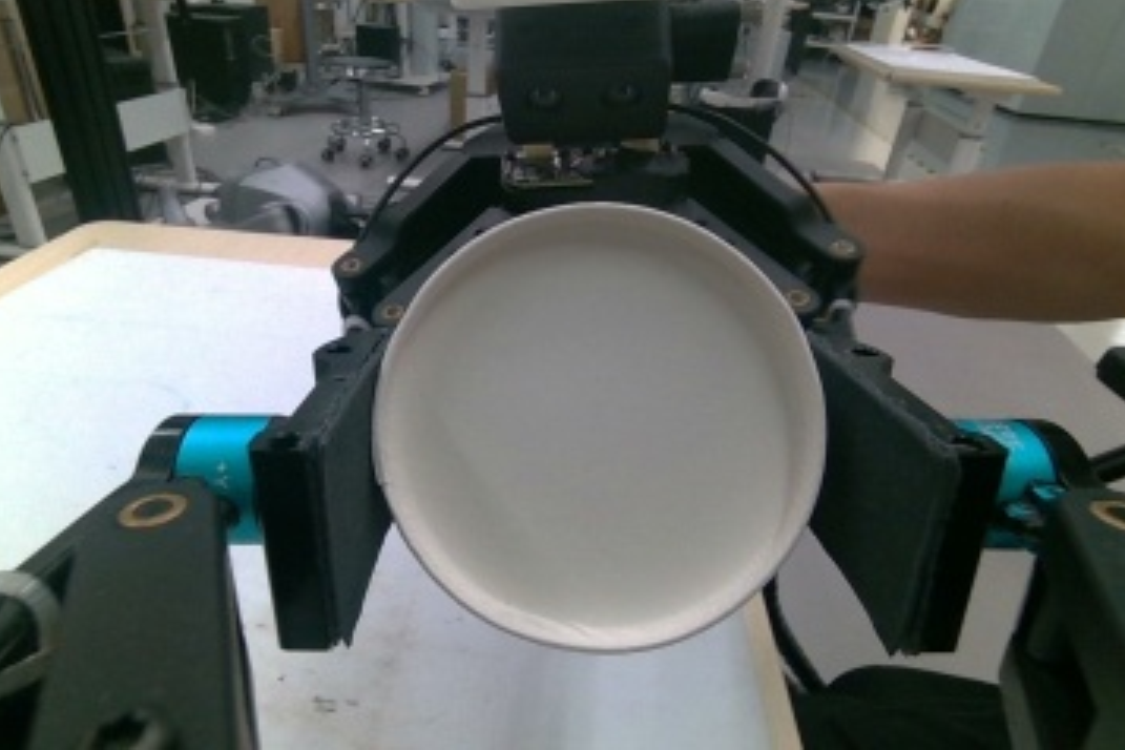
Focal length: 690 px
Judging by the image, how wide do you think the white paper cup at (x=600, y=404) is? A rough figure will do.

5 cm

